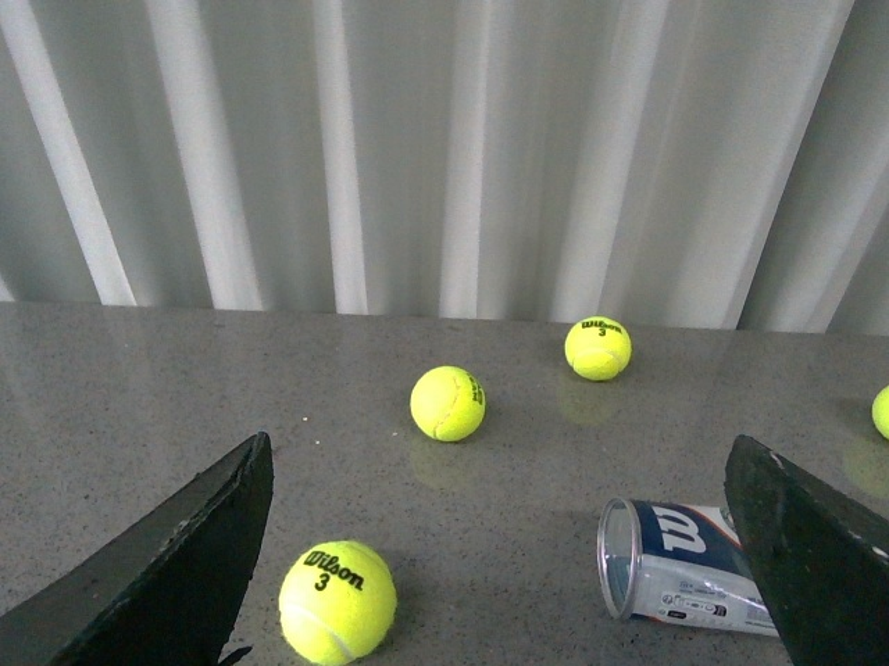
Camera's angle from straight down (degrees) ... 60
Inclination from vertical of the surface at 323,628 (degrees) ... 31
